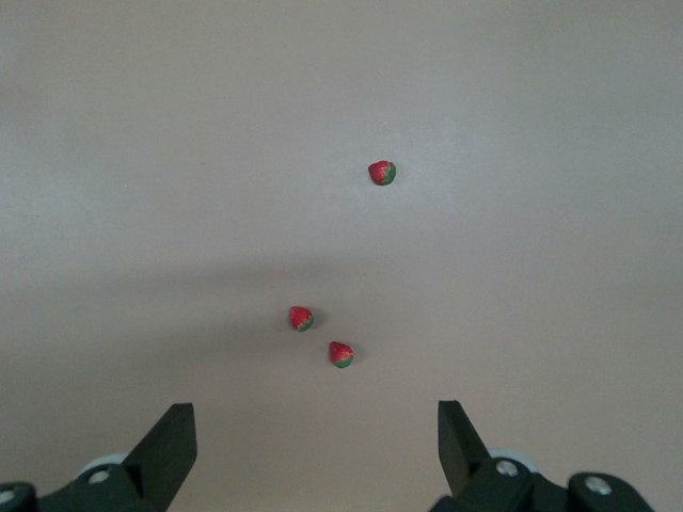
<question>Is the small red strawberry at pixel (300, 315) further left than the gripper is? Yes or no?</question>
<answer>yes</answer>
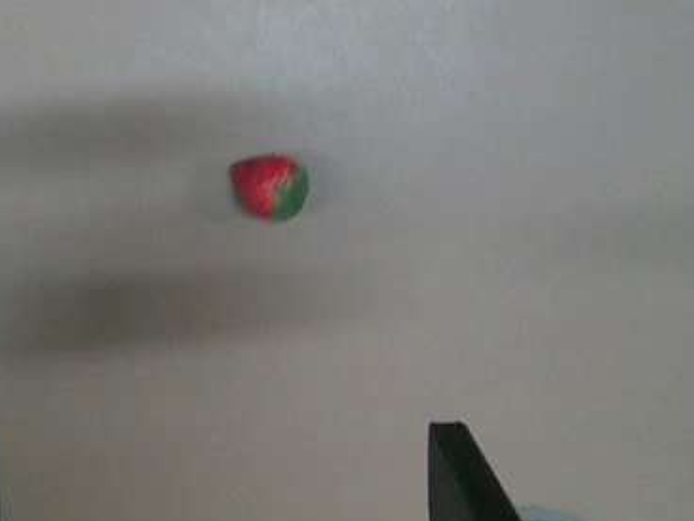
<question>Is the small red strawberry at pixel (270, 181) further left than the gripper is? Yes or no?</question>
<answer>no</answer>
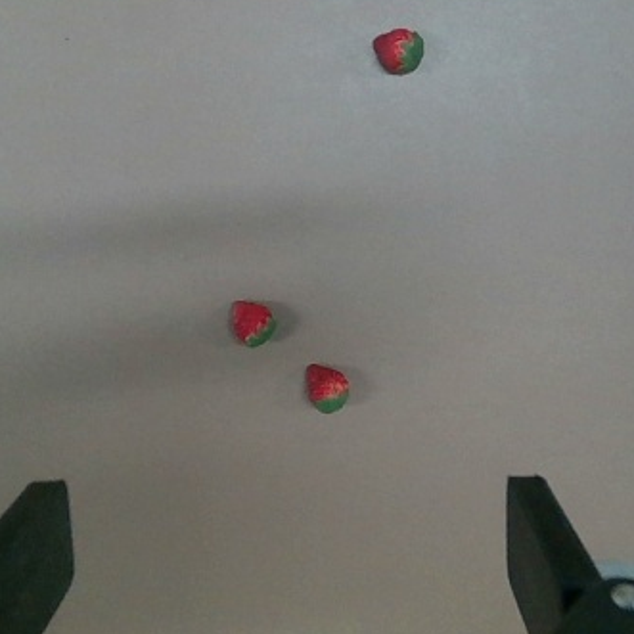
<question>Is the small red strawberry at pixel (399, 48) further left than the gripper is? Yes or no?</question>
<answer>no</answer>
